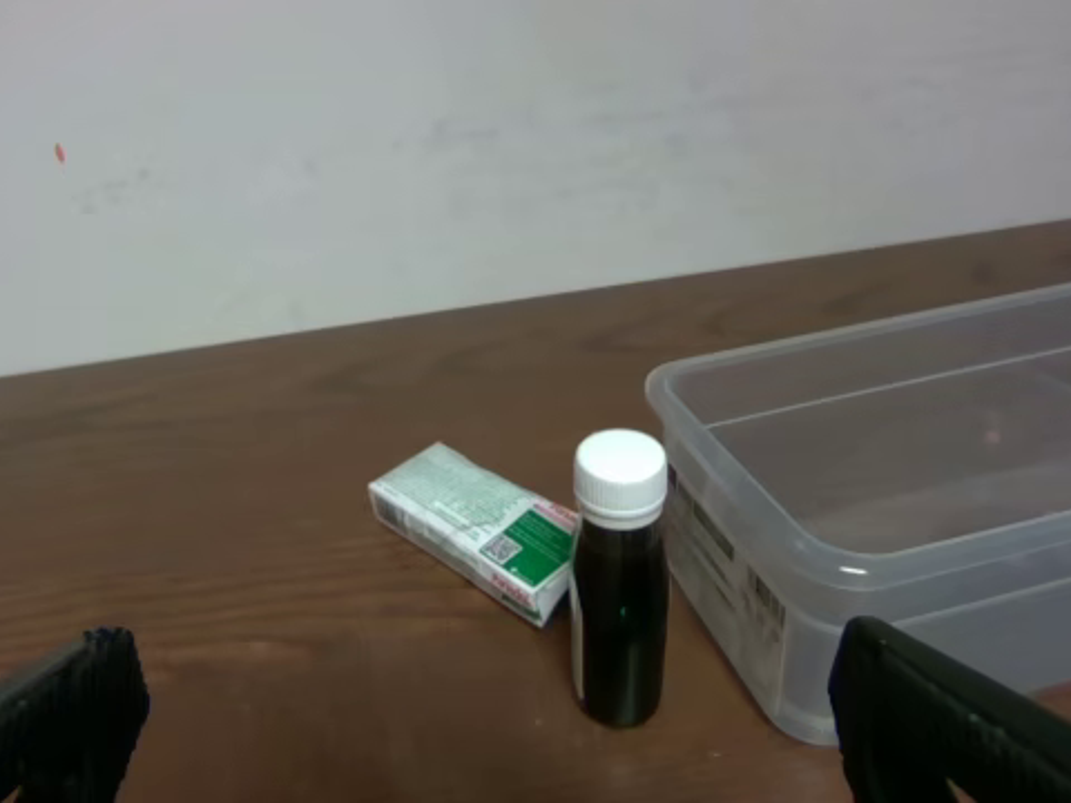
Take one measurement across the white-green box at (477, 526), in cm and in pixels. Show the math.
Actual size ≈ 5.0 cm
Opposite edges: (450, 566), (508, 481)
Apparent size = √((508 − 450)² + (566 − 481)²) = 103 px
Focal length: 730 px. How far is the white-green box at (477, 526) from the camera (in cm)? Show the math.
Depth = focal length × actual size ÷ apparent size = 730 × 5.0 ÷ 103 = 35.4 cm
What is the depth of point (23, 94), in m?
0.503
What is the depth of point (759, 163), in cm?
60.1
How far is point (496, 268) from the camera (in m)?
0.614
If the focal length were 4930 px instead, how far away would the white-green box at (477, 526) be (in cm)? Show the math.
Depth = focal length × actual size ÷ apparent size = 4930 × 5.0 ÷ 103 = 239.3 cm
